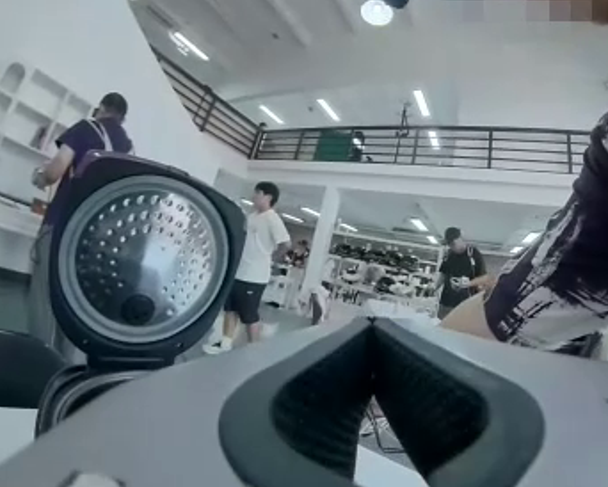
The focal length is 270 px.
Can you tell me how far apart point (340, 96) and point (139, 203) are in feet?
24.97

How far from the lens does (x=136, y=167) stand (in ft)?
1.03

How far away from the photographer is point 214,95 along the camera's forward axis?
519.0cm

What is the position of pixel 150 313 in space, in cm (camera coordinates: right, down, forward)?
(-22.4, 10.7, 38.8)

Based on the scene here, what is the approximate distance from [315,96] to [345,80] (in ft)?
6.39

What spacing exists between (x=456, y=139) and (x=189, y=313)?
4.71m

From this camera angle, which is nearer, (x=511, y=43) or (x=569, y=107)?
(x=569, y=107)

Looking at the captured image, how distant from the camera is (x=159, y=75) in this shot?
2.83 meters

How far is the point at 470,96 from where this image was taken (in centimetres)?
381.0

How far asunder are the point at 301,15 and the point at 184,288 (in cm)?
707.3

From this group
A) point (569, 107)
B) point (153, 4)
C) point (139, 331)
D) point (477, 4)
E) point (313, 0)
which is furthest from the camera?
point (153, 4)

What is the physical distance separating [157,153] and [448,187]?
4.02 m

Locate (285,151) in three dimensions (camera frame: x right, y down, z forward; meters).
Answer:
(-0.467, -2.036, 5.873)

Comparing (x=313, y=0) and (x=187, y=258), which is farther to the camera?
(x=313, y=0)

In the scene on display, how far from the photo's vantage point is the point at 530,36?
2938mm

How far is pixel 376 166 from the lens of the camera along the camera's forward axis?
4.21 m

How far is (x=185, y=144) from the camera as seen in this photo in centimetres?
344.2

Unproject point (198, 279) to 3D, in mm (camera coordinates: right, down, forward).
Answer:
(-164, 59, 428)

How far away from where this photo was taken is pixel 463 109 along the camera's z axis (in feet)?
12.76

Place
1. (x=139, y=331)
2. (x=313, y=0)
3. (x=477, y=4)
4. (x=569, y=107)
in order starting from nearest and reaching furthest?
(x=139, y=331), (x=569, y=107), (x=477, y=4), (x=313, y=0)

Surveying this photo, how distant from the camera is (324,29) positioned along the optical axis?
5.27 m

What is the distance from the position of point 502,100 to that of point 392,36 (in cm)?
292.0
